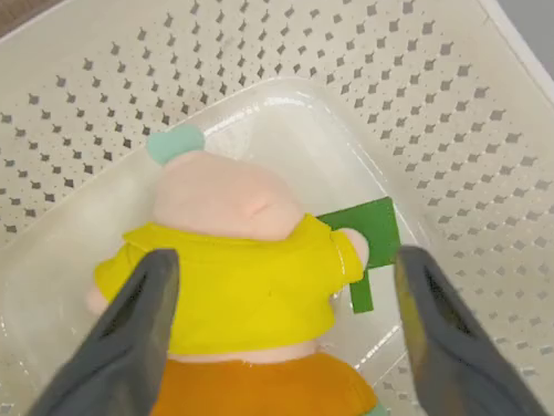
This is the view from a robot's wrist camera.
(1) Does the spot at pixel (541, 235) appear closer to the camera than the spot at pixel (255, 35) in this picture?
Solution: Yes
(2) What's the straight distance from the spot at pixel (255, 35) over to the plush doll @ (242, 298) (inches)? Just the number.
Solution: 5.5
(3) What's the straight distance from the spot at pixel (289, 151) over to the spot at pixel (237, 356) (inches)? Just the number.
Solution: 5.6
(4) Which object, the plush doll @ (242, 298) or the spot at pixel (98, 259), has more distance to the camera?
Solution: spot at pixel (98, 259)
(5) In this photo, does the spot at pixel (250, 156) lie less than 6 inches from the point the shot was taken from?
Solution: No
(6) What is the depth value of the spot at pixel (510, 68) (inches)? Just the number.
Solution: 8.8
